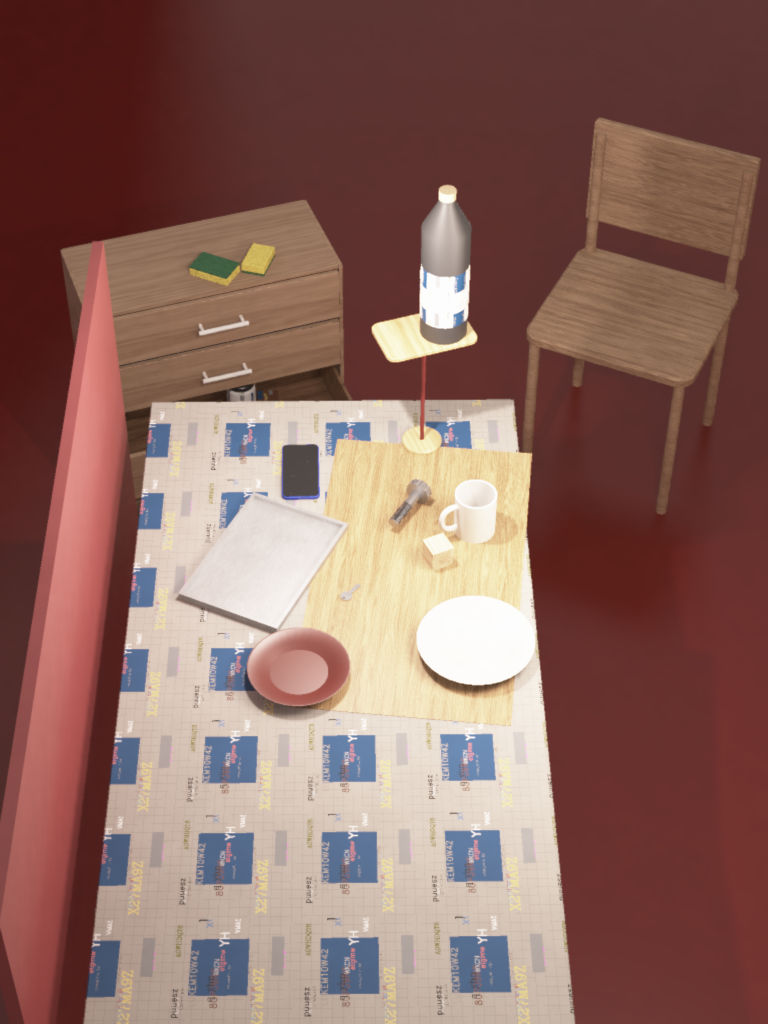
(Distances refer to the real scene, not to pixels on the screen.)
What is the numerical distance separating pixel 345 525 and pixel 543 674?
1158 millimetres

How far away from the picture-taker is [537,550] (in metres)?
4.78

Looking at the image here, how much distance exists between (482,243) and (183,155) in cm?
105.5

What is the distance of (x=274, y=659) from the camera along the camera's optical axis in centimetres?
325.8

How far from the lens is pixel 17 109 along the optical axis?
245.35 inches

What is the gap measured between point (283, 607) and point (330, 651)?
0.14m

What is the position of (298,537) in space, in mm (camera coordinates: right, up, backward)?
(-158, -47, -3473)

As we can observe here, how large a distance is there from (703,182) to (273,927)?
2.47 metres

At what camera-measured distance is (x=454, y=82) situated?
635.9cm

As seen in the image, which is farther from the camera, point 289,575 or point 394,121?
point 394,121

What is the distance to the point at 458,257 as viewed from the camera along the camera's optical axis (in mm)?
3314

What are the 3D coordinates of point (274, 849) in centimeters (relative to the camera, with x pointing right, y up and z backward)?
(-17.4, -53.6, -298.1)

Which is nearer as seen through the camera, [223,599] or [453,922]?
[453,922]

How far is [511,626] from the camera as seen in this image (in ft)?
10.85

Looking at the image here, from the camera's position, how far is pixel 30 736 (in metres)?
2.67

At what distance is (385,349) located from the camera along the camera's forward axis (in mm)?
3438

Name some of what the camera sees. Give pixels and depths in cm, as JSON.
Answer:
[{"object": "bolt", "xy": [415, 496], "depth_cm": 351.0}, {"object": "block", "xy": [437, 552], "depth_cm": 339.2}]

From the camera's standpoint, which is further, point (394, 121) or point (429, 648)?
point (394, 121)
